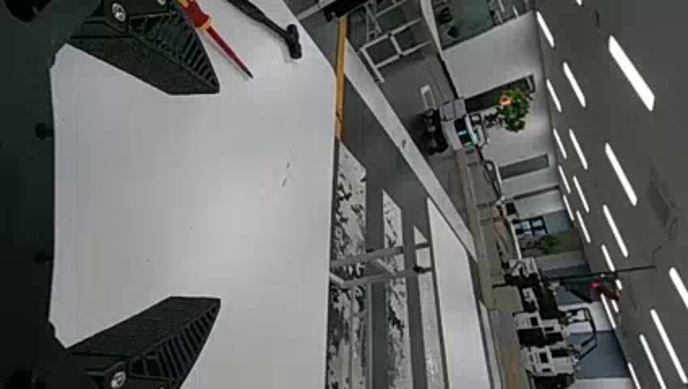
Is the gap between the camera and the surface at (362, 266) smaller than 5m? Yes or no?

yes

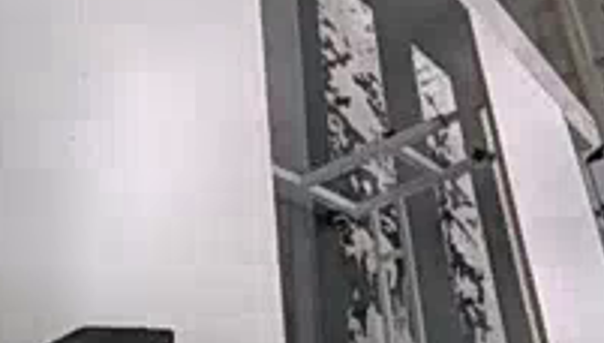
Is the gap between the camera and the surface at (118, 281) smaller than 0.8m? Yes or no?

yes

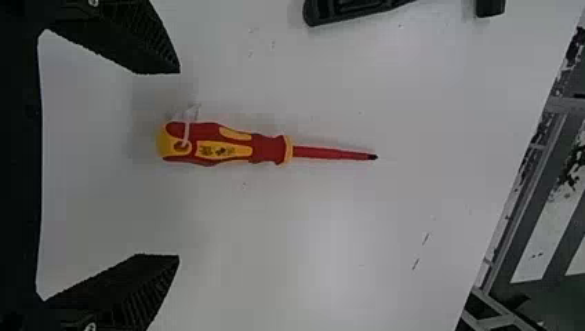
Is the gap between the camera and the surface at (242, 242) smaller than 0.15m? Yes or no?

no

